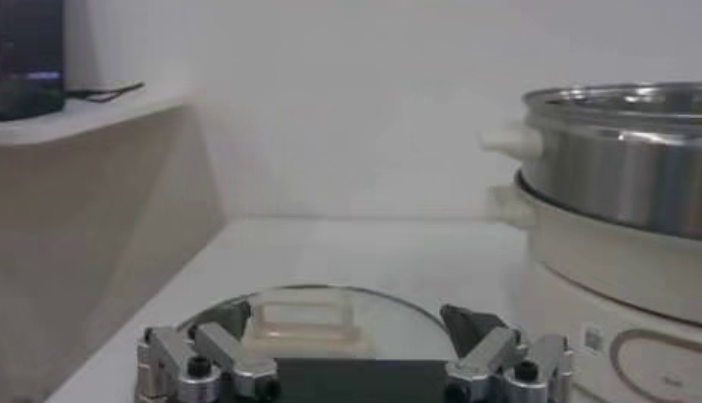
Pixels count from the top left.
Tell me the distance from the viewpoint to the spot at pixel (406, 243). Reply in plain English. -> Looking through the camera, the spot at pixel (406, 243) is about 705 millimetres away.
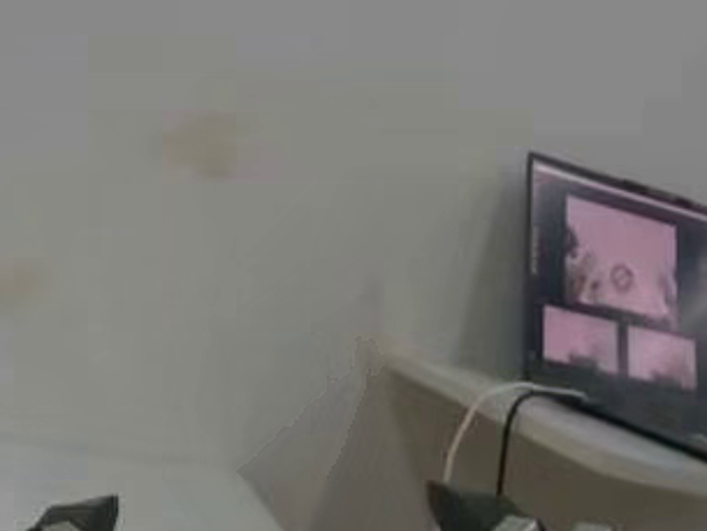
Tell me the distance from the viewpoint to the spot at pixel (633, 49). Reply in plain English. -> Looking through the camera, the spot at pixel (633, 49) is about 975 millimetres away.
